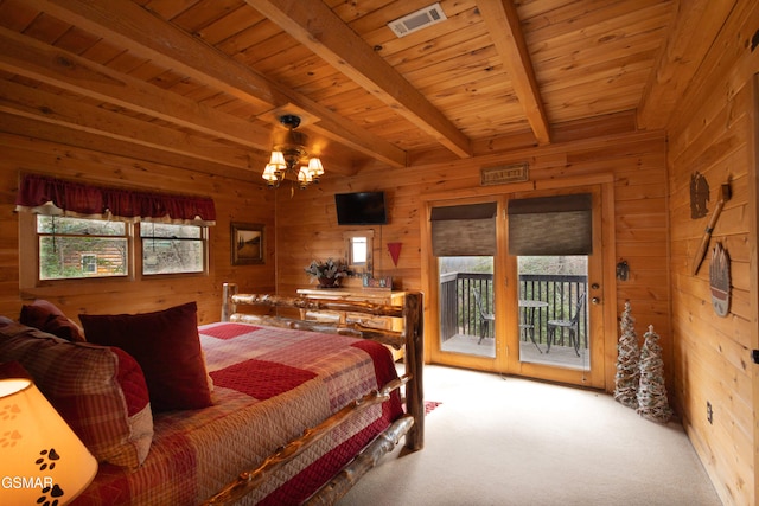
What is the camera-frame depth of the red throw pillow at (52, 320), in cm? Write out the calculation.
Opposite edges: (19, 314), (85, 338)
True size across the view ≈ 29.8 cm
Apparent size = √((85 − 19)² + (338 − 314)²) = 70 px
Focal length ≈ 360 px
Depth = focal length × true size / apparent size = 360 × 29.8 / 70 = 153.3 cm
